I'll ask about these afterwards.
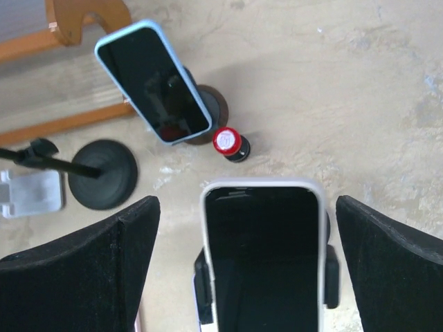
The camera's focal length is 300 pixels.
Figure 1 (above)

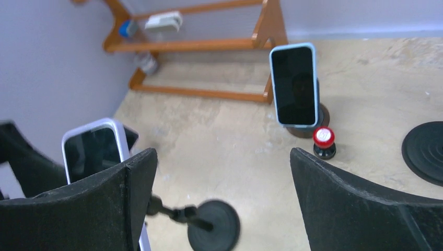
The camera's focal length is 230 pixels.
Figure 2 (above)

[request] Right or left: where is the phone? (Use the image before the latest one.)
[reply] left
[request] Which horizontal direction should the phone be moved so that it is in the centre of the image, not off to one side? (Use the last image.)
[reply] left
